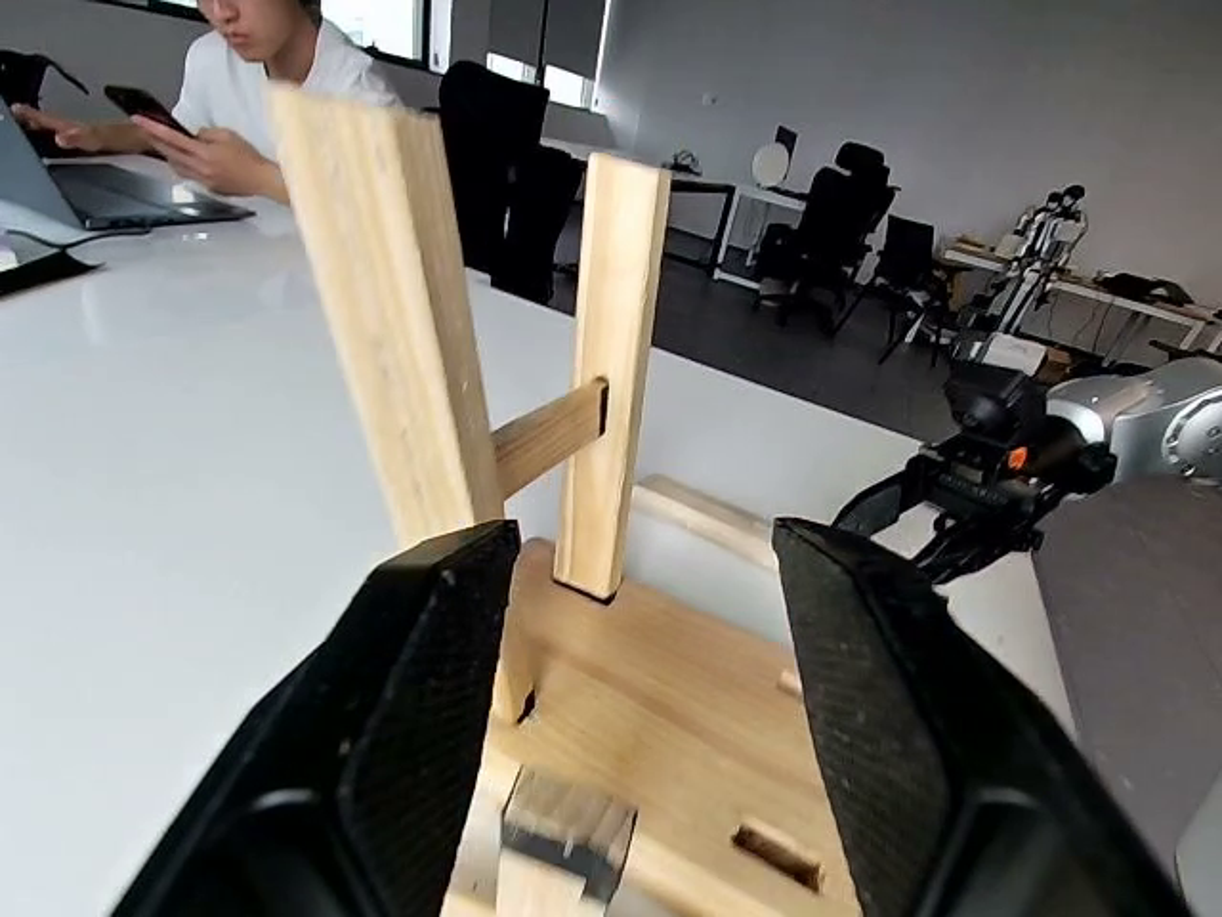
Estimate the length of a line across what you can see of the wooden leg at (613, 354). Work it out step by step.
Actual size ≈ 21.3 cm
Opposite edges: (593, 594), (629, 164)
Size in pixels = √((629 - 593)² + (594 - 164)²) = 432 px
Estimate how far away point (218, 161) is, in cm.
82.4
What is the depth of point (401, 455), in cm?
17.3
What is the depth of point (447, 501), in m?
0.180
